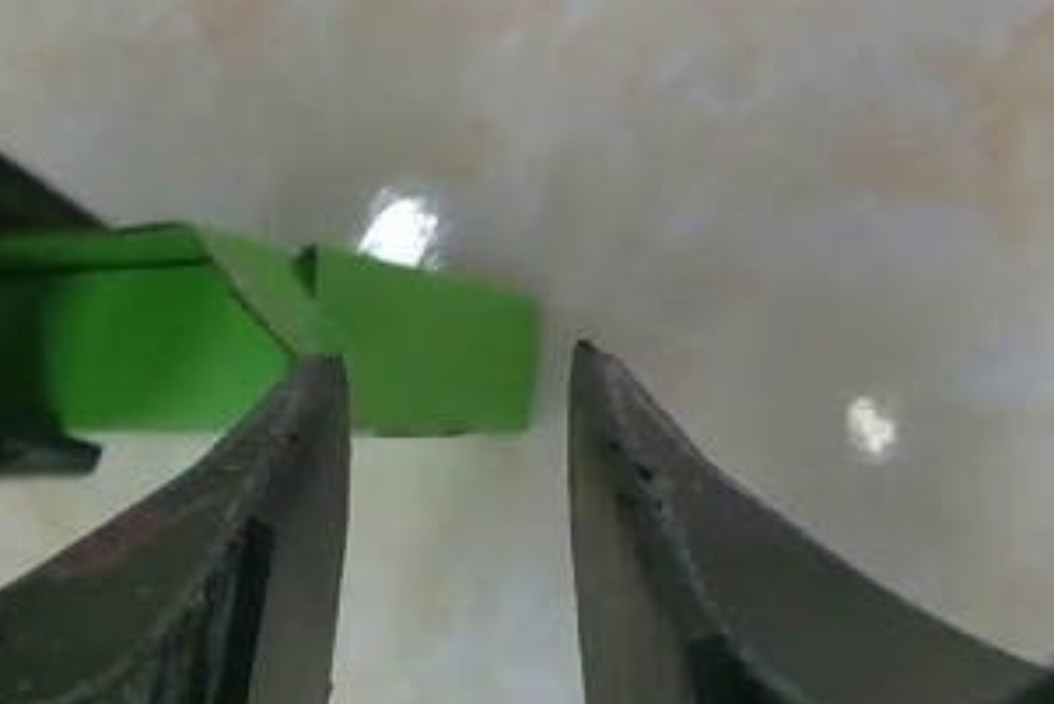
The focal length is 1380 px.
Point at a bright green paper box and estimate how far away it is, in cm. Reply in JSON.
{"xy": [148, 327], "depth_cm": 18.6}
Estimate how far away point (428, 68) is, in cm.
27.6
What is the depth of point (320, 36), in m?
0.29
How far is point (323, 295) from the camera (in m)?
0.19
